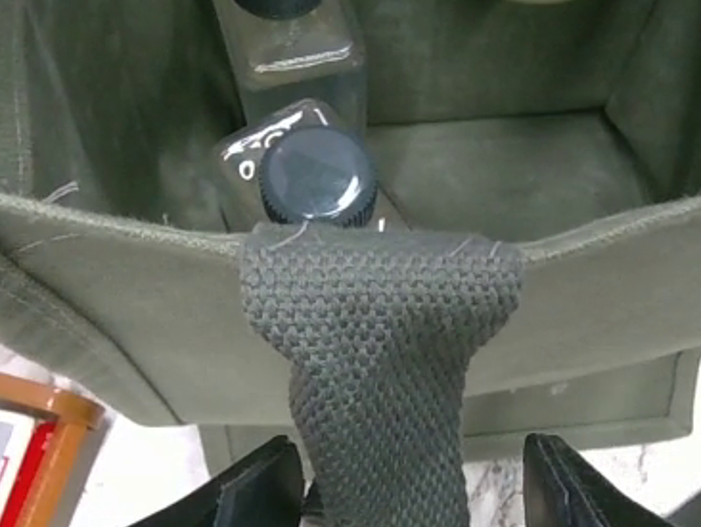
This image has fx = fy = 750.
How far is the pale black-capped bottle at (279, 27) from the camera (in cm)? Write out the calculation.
True size ≈ 4.7 cm
Edge pixels: (224, 43), (351, 8)
Apparent size = √((351 − 224)² + (43 − 8)²) = 132 px
Distance from the camera = focal length × true size / apparent size = 750 × 4.7 / 132 = 26.7 cm
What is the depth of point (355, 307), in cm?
9.9
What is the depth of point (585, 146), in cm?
44.2
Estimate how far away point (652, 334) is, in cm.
20.4
